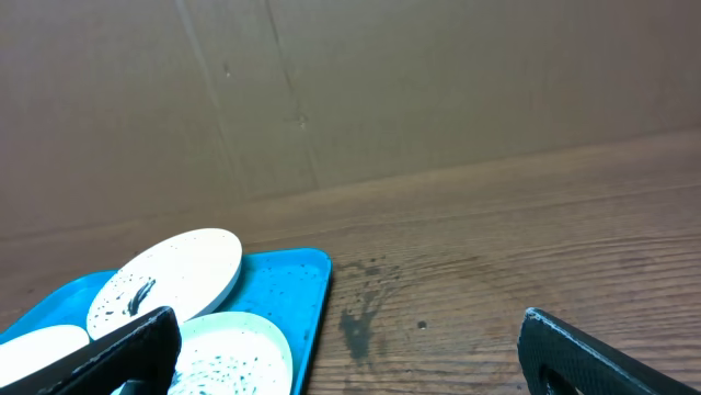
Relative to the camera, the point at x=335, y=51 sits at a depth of 0.552 m.
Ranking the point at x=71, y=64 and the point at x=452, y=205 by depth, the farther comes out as the point at x=71, y=64.
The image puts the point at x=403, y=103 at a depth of 0.571 m.
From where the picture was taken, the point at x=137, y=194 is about 0.712 m away.
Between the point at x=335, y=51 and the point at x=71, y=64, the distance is 0.467 m.
